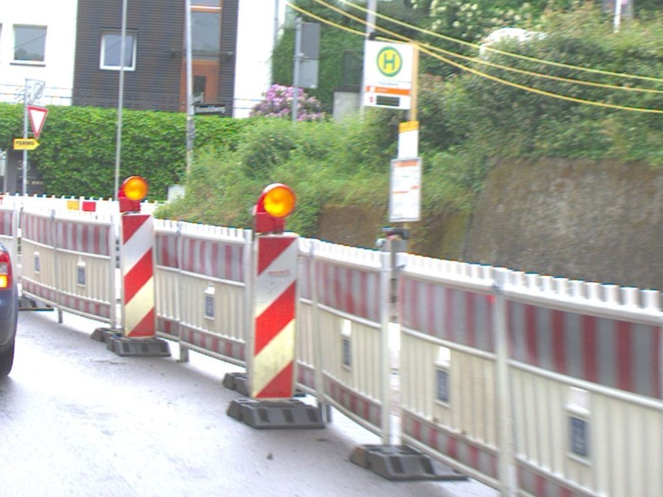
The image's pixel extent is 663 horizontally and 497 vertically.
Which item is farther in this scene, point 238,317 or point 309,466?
point 238,317

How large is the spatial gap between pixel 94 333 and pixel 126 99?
37.4 meters

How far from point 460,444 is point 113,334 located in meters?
9.50

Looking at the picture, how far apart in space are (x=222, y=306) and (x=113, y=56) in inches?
1545

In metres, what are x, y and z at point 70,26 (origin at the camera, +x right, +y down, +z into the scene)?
(-6.38, -5.39, 56.19)

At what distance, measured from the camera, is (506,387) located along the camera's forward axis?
10.2 m

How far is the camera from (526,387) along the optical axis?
999 centimetres

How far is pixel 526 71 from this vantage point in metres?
31.5

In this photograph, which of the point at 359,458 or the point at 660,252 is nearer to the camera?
the point at 359,458

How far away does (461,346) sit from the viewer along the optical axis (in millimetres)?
11010

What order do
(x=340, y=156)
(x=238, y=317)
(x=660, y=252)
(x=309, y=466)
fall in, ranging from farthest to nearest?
(x=340, y=156) → (x=660, y=252) → (x=238, y=317) → (x=309, y=466)

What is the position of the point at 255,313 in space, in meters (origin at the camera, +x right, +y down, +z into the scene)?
(-0.54, 0.46, 16.53)

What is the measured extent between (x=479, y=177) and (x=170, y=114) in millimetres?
21701

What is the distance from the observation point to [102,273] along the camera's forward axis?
2125cm

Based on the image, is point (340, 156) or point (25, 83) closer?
point (340, 156)

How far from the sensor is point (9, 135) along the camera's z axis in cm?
5276

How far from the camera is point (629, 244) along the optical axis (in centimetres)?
2856

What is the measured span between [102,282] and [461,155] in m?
12.4

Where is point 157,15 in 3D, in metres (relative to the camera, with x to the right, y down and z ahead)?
(-4.24, -5.64, 56.23)

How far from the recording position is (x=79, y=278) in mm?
22299

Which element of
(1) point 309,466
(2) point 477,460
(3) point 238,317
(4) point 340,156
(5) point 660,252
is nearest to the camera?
(2) point 477,460

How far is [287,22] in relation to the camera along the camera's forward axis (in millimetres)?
56485

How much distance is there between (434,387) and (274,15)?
45277 mm
